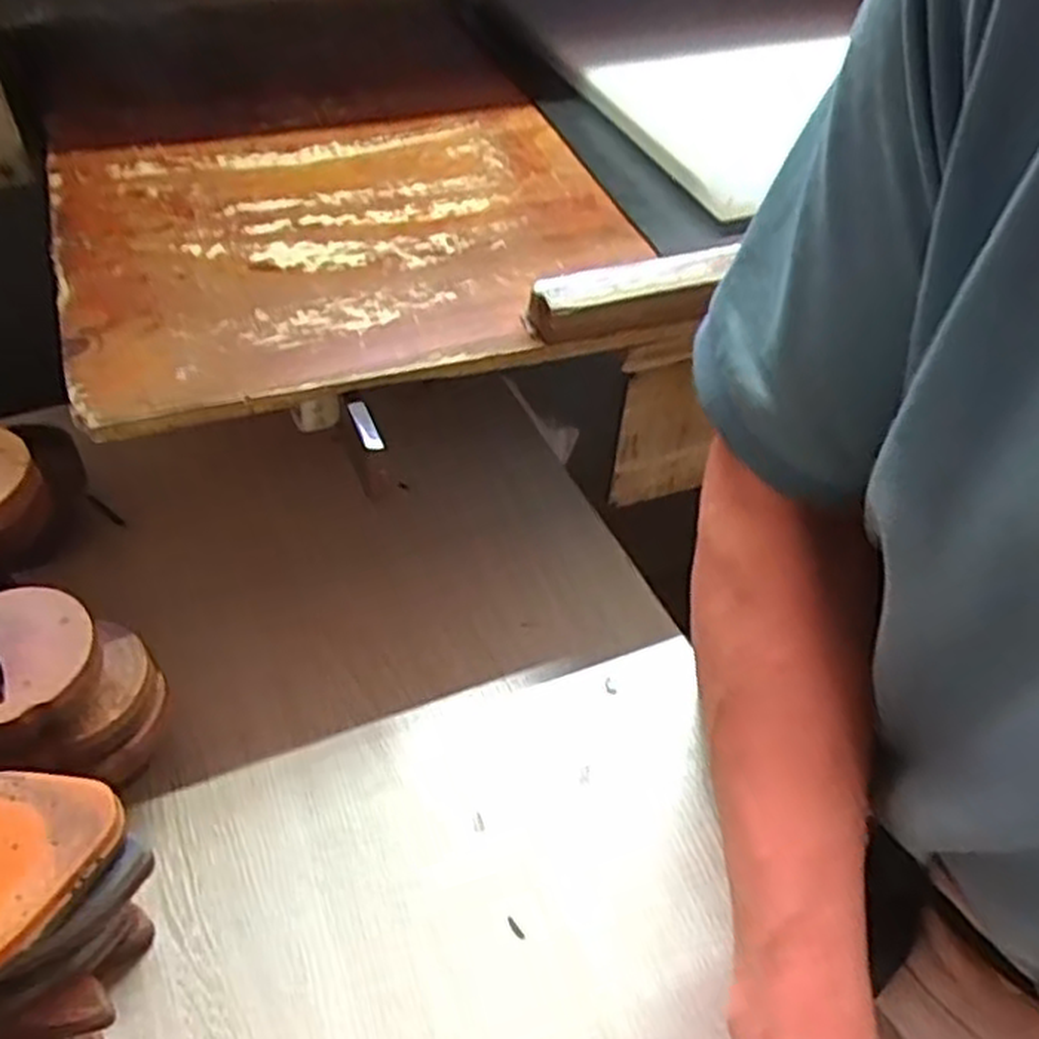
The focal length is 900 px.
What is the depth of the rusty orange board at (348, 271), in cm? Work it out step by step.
Edges: (56, 310), (649, 244)
Actual span: about 41.7 cm
Apparent span = sqrt((649 - 56)^2 + (310 - 244)^2) = 597 px
Distance from the camera = focal length * actual span / apparent span = 900 * 41.7 / 597 = 62.9 cm
